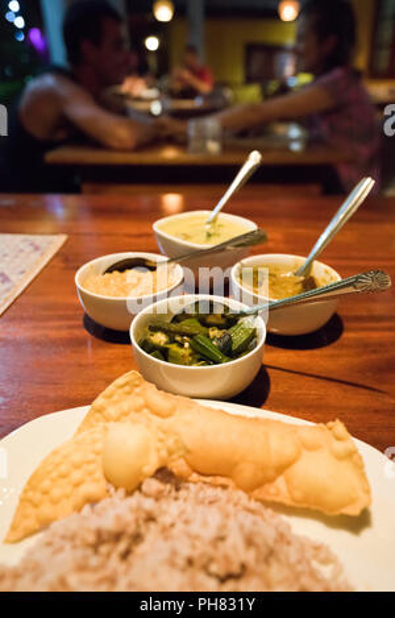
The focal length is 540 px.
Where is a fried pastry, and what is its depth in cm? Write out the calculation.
Pixel: (191, 456)
Edges: (49, 456), (360, 456)
Apparent size = 360 - 49 = 311 px
True size ≈ 19.7 cm
Depth = focal length * true size / apparent size = 540 * 19.7 / 311 = 34.2 cm
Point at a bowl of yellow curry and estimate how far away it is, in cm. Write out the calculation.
Pixel: (281, 286)
Edges: (233, 268), (333, 312)
Apparent size = sqrt((333 - 233)^2 + (312 - 268)^2) = 109 px
True size ≈ 10.5 cm
Depth = focal length * true size / apparent size = 540 * 10.5 / 109 = 52.0 cm
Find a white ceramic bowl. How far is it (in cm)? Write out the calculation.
Pixel: (195, 374)
Edges: (131, 331), (253, 378)
Apparent size = sqrt((253 - 131)^2 + (378 - 331)^2) = 131 px
True size ≈ 9.8 cm
Depth = focal length * true size / apparent size = 540 * 9.8 / 131 = 40.4 cm
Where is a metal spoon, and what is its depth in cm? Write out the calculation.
Pixel: (200, 253)
Edges: (103, 273), (266, 236)
Apparent size = sqrt((266 - 103)^2 + (273 - 236)^2) = 167 px
True size ≈ 17.0 cm
Depth = focal length * true size / apparent size = 540 * 17.0 / 167 = 55.0 cm
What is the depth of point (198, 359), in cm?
42.7
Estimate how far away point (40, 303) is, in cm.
56.1
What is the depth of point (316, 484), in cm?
33.4
